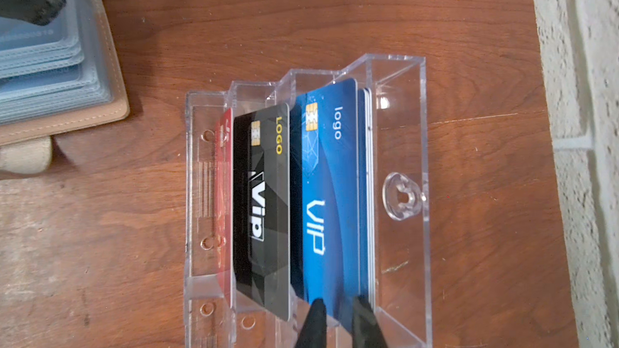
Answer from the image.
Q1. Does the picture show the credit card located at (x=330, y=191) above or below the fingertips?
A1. The credit card located at (x=330, y=191) appears above the fingertips in the picture.

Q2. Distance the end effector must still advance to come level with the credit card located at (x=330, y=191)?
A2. The forward distance from the fingertips along the tool axis to the credit card located at (x=330, y=191) is 31 mm.

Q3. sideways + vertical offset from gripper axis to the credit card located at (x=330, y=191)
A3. The alignment correction needed for the credit card located at (x=330, y=191) in the gripper's own frame is 6 mm to the left and 27 mm up.

